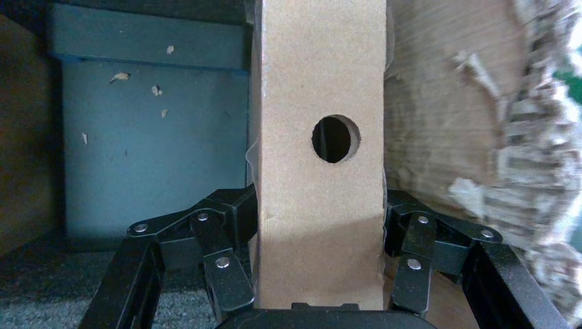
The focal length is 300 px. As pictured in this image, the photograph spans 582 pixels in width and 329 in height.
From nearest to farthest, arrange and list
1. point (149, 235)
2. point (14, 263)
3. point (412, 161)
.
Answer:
point (149, 235) → point (412, 161) → point (14, 263)

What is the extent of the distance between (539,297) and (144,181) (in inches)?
11.64

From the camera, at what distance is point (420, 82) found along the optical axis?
0.14m

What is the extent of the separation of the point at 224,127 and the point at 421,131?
20.2cm

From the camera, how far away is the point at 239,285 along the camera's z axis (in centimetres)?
7.9

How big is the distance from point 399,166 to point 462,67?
5.5cm

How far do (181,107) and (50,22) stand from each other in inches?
4.61

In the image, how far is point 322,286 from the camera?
12.2 cm

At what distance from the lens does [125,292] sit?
7.6 cm

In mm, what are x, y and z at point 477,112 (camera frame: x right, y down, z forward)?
(73, -22, 118)

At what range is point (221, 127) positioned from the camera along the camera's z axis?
295mm

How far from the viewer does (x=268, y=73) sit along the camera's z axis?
114 millimetres

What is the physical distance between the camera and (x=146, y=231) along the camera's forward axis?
0.330 ft

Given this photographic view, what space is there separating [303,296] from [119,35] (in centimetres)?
26.0

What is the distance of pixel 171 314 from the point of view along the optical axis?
20.4 centimetres

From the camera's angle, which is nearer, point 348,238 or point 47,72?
point 348,238

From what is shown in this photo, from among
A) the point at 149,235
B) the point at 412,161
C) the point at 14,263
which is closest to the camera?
the point at 149,235

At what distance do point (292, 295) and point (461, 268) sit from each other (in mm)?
64

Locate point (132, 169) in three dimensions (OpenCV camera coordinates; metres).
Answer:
(-0.152, 0.002, 0.284)

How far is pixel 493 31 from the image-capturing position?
11.2 centimetres

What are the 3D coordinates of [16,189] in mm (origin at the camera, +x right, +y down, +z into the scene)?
(-235, 18, 251)

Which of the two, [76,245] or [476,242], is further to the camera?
[76,245]
